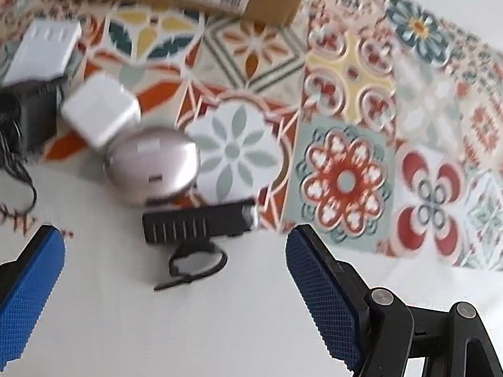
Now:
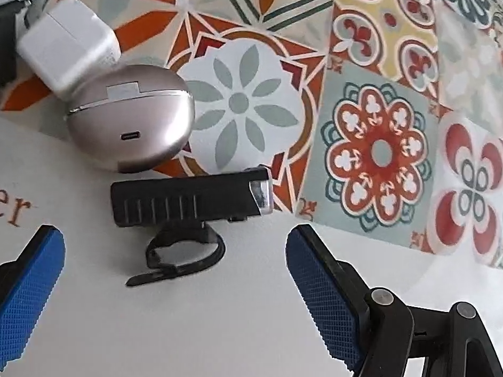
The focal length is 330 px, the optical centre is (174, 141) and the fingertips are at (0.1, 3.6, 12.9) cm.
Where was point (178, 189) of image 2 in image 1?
[192, 214]
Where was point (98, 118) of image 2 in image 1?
[130, 167]
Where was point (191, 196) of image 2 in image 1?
[201, 219]
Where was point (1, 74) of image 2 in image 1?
[46, 131]
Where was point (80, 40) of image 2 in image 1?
[112, 107]
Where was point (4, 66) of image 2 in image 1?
[48, 126]
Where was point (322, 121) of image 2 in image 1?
[297, 161]
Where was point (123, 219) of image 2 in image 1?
[152, 238]
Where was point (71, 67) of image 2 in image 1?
[106, 128]
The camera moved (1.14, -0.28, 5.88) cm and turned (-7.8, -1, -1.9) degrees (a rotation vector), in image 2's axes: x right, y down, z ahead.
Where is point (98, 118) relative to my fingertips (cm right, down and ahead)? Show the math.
In image 1: (130, 167)
Lens distortion: small
Without the rotation = (130, 167) rotated by (7.8, 1, 1.9) degrees = (136, 121)
Parallax in x = 136 - 98 = 38 px
Pixels from centre = 136 - 174 = -38 px
Depth = (focal length * move right - pixels from centre * move ahead) / parallax = (330 * 1.14 - (-38) * 5.88) / 38 = (376.2 - (-223.44)) / 38 = 599.64 / 38 = 15.8 cm
Right of the camera = (x - centre x) * depth / focal length = (98 - 174) * 15.8 / 330 = -3.6 cm
Down from the camera = (y - centre y) * depth / focal length = (118 - 141) * 15.8 / 330 = -1.1 cm
From the fingertips = (right, down, depth) - fingertips = (-3.6, -1.1, 15.8) - (0.1, 3.6, 12.9) = (-3.7, -4.7, 2.9) cm
Would closing now pinch that exact spot? no
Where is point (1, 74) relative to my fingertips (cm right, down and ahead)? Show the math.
In image 1: (46, 131)
Lens distortion: too large to triangulate
Estimated depth ~ 16.6 cm
Right of the camera ~ -9.8 cm
Down from the camera ~ -3.8 cm
From the fingertips = (right, down, depth) - fingertips = (-9.8, -3.8, 16.6) - (0.1, 3.6, 12.9) = (-9.9, -7.4, 3.7) cm
Would closing now pinch that exact spot? no
